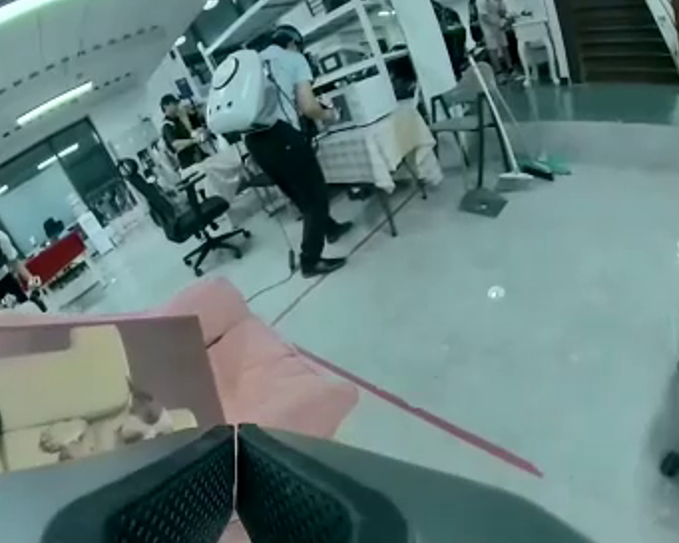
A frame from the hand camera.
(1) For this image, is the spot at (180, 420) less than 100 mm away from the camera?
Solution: nope
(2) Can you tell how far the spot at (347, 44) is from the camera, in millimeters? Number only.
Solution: 2266
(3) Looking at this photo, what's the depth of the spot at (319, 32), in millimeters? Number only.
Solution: 2151
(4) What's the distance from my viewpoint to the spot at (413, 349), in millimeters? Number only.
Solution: 1181
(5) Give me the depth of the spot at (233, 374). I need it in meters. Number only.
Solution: 0.699
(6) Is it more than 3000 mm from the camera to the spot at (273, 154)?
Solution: nope
